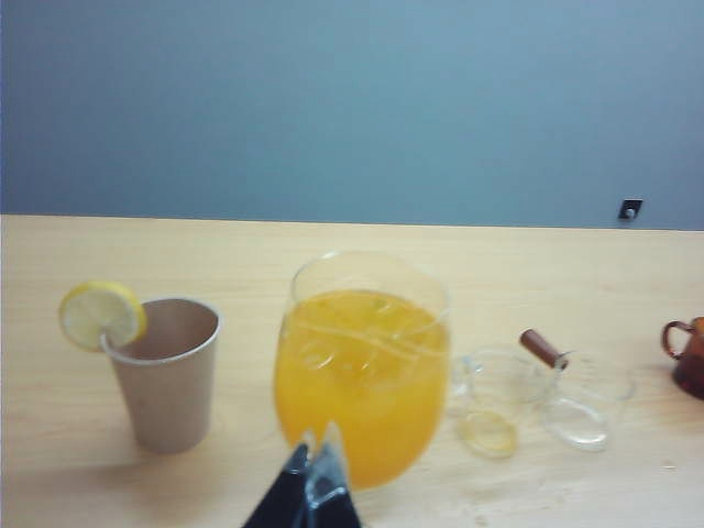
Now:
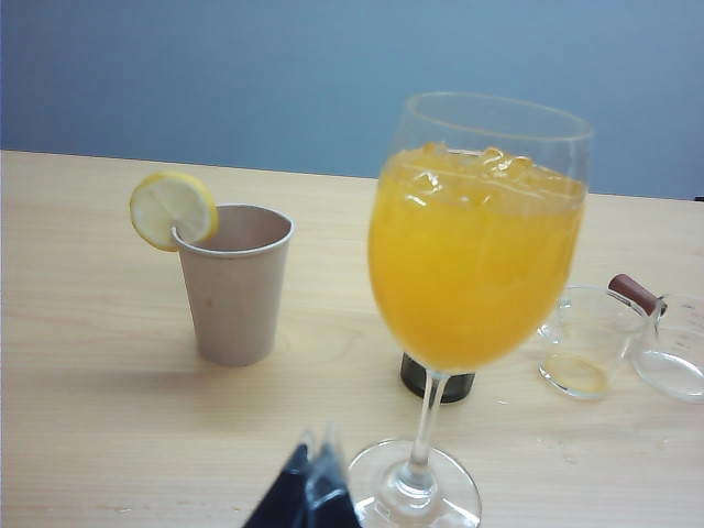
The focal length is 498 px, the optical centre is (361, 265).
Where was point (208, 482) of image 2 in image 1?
out of view
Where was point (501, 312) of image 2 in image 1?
[385, 456]
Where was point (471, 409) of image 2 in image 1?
hidden
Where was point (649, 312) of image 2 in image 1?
[552, 367]
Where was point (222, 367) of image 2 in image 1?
[160, 456]
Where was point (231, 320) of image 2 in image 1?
[165, 416]
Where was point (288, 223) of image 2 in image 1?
[216, 318]
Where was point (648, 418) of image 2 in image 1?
[551, 471]
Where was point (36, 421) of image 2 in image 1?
out of view
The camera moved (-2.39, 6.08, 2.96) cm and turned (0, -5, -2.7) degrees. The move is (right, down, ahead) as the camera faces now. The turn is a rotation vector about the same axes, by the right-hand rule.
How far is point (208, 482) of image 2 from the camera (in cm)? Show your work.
Match in image 1: out of view, so can't triangulate
Depth ≈ 26.3 cm
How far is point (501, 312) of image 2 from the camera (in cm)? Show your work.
Match in image 1: (385, 456)
Lens distortion: small
Without the rotation = (385, 456) rotated by (0, 5, 2.7) degrees = (420, 459)
Disparity in y = 459 - 312 = 147 px
Pixels from centre = 459 - 265 = 194 px
Depth = (focal length · move down - pixels from centre · move ahead) / disparity = (498 · 6.08 - 194 · 2.96) / 147 = (3027.84 - 574.24) / 147 = 2453.6 / 147 = 16.7 cm
